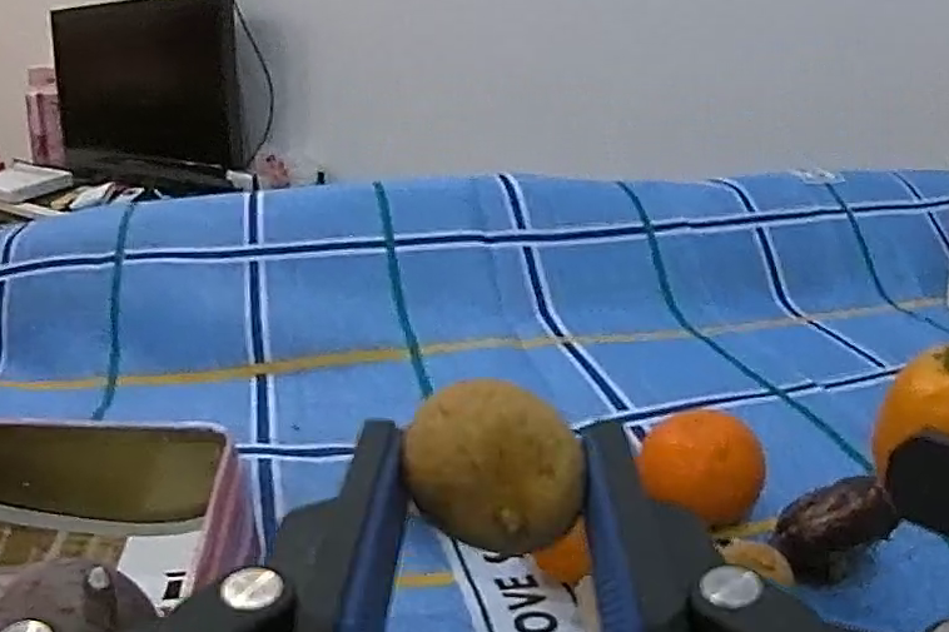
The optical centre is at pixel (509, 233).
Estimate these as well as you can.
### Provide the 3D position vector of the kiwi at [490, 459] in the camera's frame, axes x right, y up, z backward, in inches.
(0.0, -1.2, -4.1)

